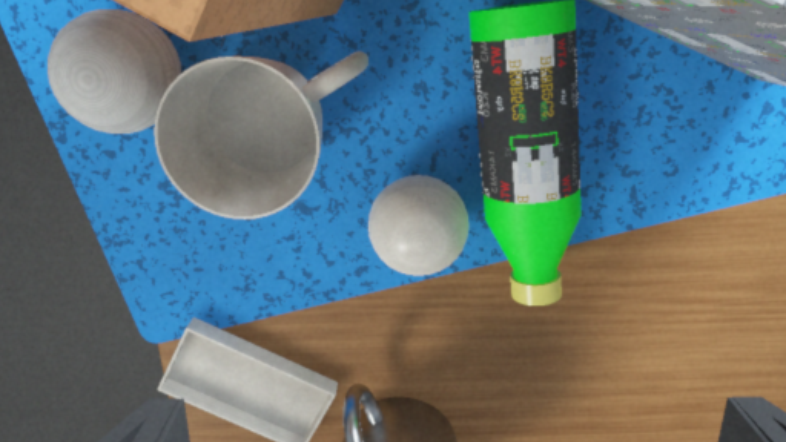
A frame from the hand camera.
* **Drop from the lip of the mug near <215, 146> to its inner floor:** 62 mm
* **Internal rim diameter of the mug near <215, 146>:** 81 mm
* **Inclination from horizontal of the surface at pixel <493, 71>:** 46 degrees
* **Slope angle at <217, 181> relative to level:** 84 degrees
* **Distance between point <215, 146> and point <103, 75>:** 83 mm
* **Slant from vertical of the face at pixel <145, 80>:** 42 degrees
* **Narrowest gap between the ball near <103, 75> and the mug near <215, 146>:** 6 mm
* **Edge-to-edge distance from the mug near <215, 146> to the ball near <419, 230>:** 42 mm
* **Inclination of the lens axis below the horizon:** 70 degrees
